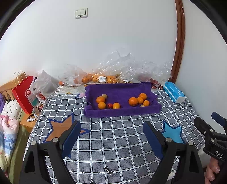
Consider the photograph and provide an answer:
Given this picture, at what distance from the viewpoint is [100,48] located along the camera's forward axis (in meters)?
0.53

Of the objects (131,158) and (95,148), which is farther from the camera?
(95,148)

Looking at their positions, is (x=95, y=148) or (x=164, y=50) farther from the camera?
(x=164, y=50)

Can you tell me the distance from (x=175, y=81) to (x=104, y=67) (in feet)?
2.19

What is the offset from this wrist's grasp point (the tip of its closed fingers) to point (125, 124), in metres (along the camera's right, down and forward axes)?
(0.053, 0.067, 0.198)

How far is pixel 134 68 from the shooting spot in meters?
0.53

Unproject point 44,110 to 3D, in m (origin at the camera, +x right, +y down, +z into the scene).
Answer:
(-0.350, 0.064, 0.350)

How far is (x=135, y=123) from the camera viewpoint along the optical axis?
1.079ft

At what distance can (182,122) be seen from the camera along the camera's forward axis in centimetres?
31.3

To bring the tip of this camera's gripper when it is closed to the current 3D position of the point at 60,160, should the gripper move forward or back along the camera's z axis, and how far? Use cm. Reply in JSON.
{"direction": "back", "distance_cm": 8.6}

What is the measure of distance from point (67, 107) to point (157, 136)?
0.41 metres

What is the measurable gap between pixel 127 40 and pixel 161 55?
317mm

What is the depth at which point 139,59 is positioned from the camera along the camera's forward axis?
0.60 metres

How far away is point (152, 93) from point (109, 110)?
0.843ft

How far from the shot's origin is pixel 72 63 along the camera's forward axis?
0.57m

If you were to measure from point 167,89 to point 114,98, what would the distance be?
1.181ft

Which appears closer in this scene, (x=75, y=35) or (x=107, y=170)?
(x=107, y=170)

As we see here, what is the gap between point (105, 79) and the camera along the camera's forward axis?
1.838 feet

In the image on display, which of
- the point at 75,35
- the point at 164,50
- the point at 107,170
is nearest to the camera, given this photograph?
the point at 107,170

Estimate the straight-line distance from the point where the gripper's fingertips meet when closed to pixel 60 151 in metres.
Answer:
0.09

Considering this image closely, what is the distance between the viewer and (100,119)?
0.34 m

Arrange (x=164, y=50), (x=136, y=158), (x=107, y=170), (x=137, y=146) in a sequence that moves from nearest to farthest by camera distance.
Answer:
(x=107, y=170) → (x=136, y=158) → (x=137, y=146) → (x=164, y=50)

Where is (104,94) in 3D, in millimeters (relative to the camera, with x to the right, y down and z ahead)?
(-37, -18, 433)

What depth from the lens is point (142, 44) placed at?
52.7 centimetres

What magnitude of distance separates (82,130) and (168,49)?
832 millimetres

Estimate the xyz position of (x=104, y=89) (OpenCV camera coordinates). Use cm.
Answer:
(-4.4, -5.1, 49.4)

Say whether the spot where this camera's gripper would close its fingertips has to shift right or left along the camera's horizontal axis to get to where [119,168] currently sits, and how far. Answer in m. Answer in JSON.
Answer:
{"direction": "right", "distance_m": 0.023}
